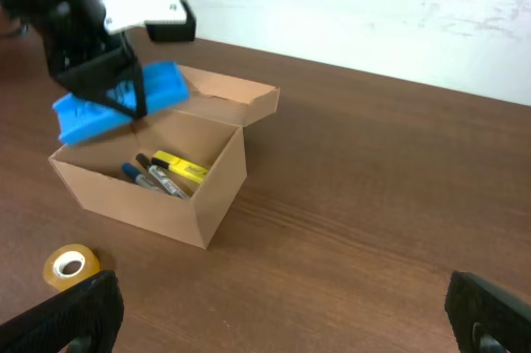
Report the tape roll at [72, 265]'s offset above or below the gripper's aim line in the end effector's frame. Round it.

In the tool frame, the vertical correction needed to align with the tape roll at [72, 265] is 8 inches down.

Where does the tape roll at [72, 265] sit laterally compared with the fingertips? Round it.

10 inches to the left to line up with the tape roll at [72, 265].

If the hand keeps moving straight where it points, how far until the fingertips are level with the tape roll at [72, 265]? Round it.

Around 10 inches to go.

